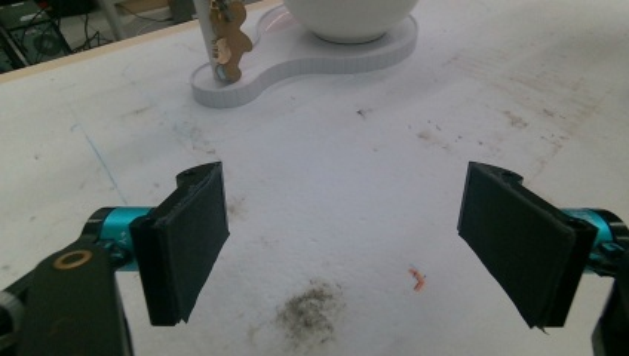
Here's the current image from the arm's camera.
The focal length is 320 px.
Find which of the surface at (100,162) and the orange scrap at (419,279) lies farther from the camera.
the surface at (100,162)
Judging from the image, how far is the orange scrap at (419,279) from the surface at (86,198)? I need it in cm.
roughly 19.7 cm
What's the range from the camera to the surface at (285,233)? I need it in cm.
roughly 17.6 cm
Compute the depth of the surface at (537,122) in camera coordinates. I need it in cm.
roughly 24.4 cm
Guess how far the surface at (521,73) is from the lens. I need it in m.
roughly 0.298 m
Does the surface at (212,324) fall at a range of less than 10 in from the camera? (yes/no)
yes
